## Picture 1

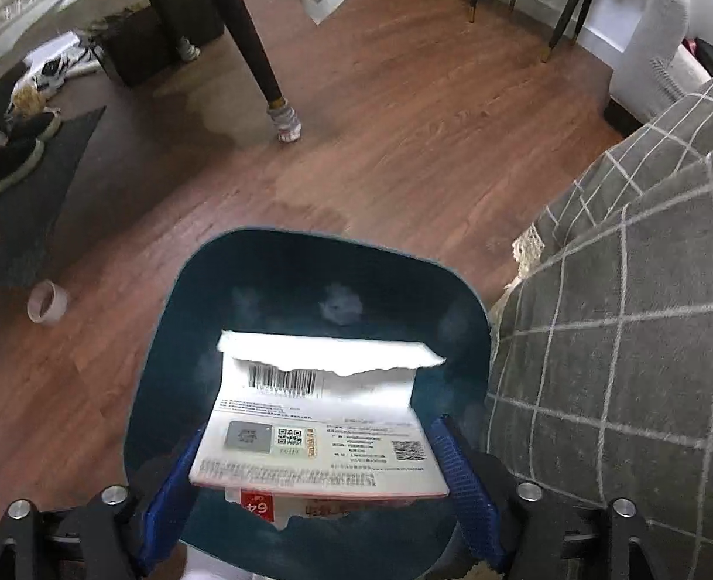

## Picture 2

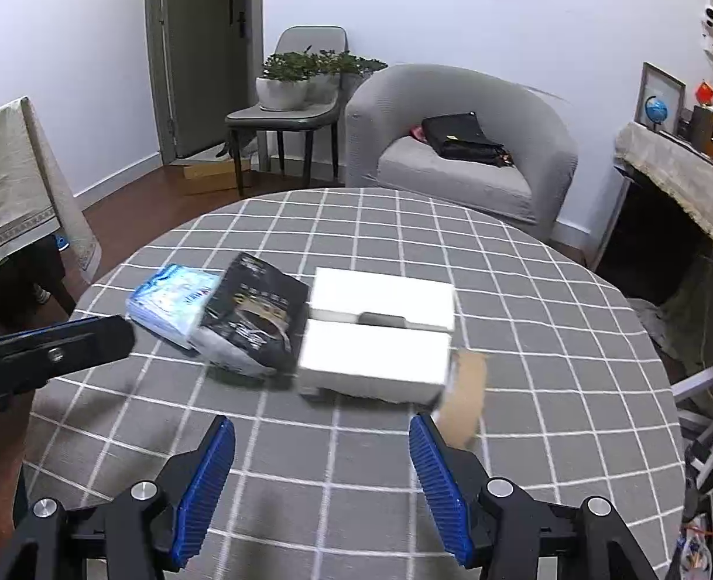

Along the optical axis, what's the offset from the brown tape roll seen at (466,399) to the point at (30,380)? -8.1 centimeters
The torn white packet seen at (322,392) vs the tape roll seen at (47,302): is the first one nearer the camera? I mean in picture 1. yes
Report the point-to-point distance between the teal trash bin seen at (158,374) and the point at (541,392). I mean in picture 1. 23.5 centimeters
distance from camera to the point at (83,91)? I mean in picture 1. 80.2 centimeters
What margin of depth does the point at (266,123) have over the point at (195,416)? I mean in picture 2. 108.3 centimeters
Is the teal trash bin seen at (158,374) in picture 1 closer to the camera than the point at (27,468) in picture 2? no
